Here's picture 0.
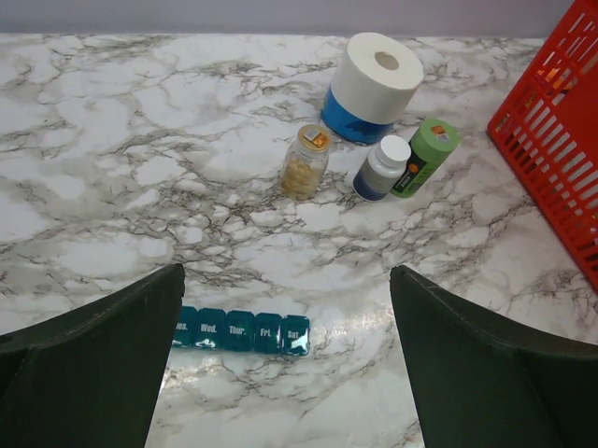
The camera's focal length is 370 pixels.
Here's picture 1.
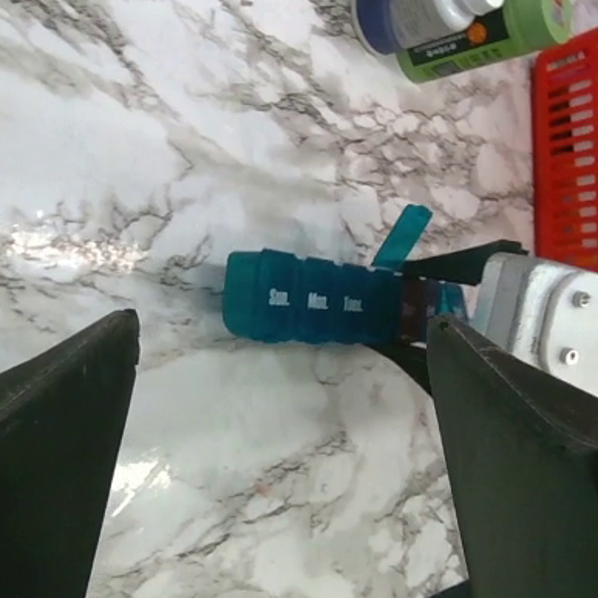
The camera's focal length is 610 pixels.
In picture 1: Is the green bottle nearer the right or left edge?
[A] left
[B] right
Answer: [B] right
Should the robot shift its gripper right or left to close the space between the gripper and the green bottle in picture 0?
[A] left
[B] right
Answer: [B] right
